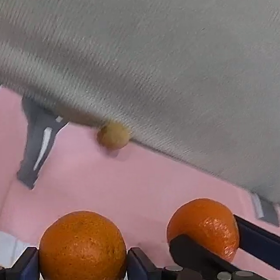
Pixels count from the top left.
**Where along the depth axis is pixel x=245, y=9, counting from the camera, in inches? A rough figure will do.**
9 in

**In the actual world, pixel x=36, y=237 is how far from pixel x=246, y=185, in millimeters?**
243 mm

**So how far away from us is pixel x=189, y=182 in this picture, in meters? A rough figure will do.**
0.30 m

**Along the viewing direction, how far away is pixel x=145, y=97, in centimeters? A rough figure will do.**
28 cm

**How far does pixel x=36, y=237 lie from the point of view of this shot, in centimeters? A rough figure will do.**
19 cm

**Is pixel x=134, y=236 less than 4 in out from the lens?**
No

